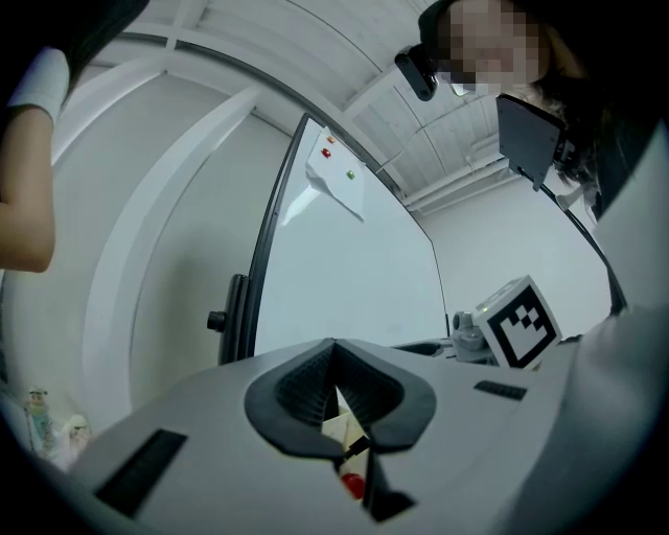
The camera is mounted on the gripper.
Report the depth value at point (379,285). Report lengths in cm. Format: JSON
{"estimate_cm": 41.0}
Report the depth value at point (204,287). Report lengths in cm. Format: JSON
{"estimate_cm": 57.7}
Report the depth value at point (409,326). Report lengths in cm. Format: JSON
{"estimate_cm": 48.8}
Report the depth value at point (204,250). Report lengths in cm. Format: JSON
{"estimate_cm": 60.2}
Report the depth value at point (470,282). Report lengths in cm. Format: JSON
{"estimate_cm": 145.2}
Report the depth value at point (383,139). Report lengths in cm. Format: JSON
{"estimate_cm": 141.7}
